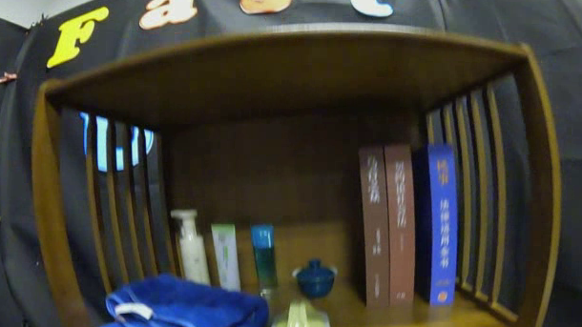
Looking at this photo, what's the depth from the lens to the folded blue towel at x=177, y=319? 11.5 inches
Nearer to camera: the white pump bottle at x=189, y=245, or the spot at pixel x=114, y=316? the spot at pixel x=114, y=316
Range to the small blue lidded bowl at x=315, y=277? 18.1 inches
